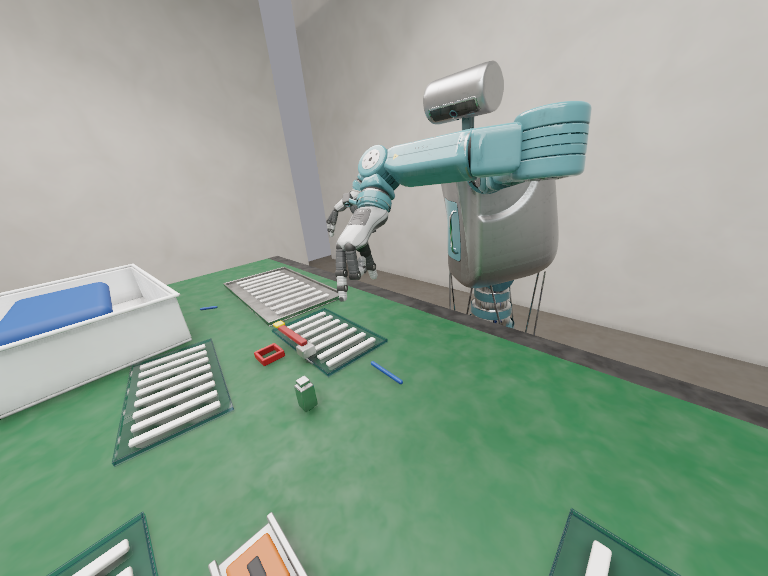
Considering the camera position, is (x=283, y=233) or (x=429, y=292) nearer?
(x=429, y=292)

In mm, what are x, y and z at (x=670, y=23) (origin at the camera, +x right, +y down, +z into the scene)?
(1410, -1302, 1407)

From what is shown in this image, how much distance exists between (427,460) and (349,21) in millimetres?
3689

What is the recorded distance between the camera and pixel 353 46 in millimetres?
2819

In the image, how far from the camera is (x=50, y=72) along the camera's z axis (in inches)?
84.32

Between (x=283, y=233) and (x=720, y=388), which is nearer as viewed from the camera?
(x=720, y=388)

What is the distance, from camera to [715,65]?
1.352m

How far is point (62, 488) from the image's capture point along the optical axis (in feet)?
1.424

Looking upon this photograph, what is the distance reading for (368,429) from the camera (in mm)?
486

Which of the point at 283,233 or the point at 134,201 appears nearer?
the point at 134,201

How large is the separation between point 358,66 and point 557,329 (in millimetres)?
3030

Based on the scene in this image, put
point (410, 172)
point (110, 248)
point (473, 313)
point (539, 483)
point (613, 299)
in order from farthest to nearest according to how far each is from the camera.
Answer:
point (110, 248), point (613, 299), point (473, 313), point (410, 172), point (539, 483)

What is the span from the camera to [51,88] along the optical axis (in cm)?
216.0

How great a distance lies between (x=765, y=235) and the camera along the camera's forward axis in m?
1.405

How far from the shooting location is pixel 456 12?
6.790 feet

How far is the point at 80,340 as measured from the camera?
652 mm

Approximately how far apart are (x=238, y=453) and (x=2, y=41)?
3454 millimetres

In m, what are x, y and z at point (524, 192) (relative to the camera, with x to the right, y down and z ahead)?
(0.373, -0.254, 0.759)

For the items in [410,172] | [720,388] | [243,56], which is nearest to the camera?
[410,172]

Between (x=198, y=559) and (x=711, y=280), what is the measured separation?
7.914 ft

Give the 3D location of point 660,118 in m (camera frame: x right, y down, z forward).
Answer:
(1.479, -0.907, 1.529)

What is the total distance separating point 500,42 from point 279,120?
8.074 feet

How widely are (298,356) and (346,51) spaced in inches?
133.23
